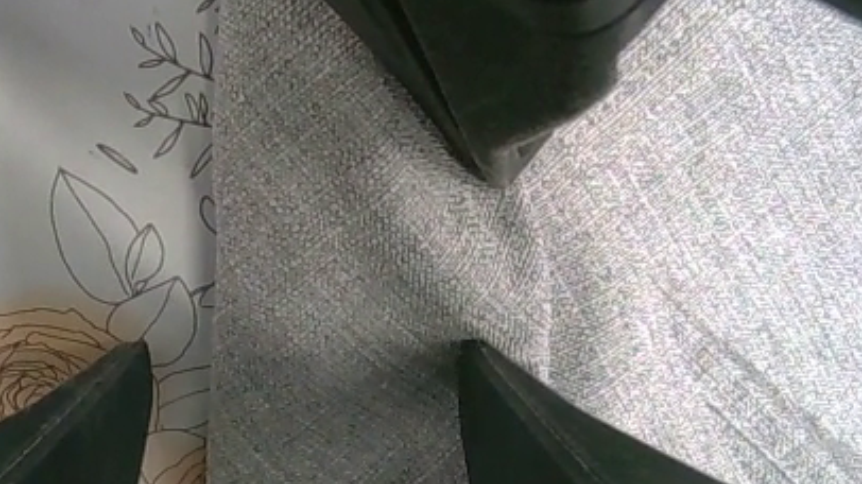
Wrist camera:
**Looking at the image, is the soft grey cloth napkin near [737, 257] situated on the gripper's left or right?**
Going by the photo, right.

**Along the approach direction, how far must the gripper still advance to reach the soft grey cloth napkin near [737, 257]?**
It's 2.7 centimetres.

